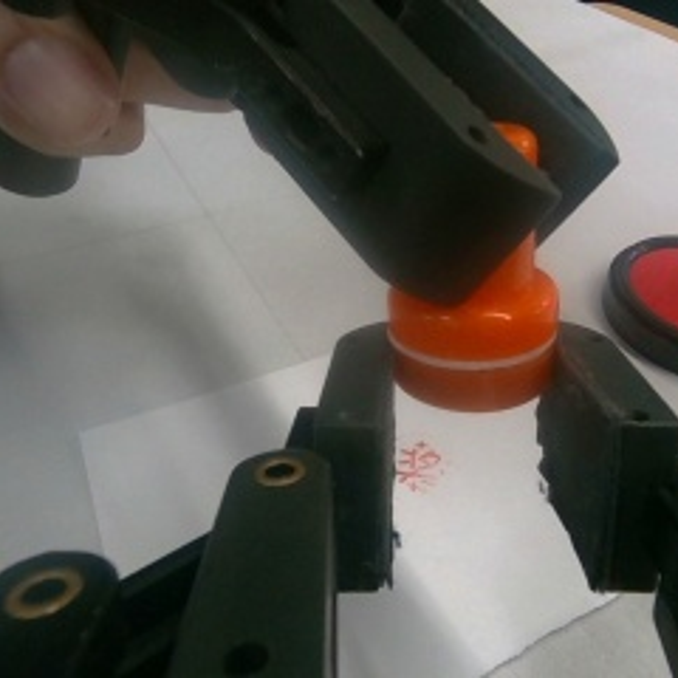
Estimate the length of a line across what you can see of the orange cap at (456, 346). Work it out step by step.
True size ≈ 2.3 cm
Edge pixels: (396, 370), (559, 306)
Size in the image = sqrt((559 - 396)^2 + (370 - 306)^2) = 175 px
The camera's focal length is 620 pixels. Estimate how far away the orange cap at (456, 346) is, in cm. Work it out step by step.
Depth = focal length * true size / size in the image = 620 * 2.3 / 175 = 8.1 cm
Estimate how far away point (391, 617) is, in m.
0.139
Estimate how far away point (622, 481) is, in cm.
6.8
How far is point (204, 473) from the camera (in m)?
0.164
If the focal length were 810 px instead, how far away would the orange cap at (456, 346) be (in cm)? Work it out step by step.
Depth = focal length * true size / size in the image = 810 * 2.3 / 175 = 10.6 cm
